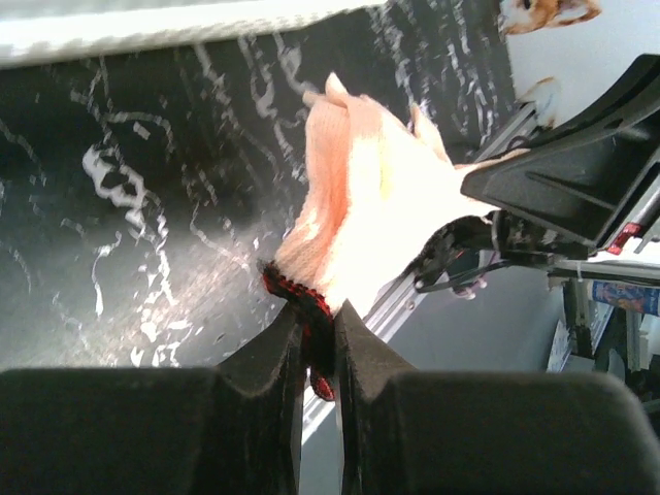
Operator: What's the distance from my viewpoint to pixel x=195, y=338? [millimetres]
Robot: Around 291 millimetres
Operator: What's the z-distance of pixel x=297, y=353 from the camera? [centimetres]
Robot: Around 8.9 centimetres
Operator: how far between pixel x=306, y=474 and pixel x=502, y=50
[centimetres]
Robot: Around 59.4 centimetres
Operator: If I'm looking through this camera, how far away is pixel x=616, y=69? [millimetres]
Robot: Around 565 millimetres
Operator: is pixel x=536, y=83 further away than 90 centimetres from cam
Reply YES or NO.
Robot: NO
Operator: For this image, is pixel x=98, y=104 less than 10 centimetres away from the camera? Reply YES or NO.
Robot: NO
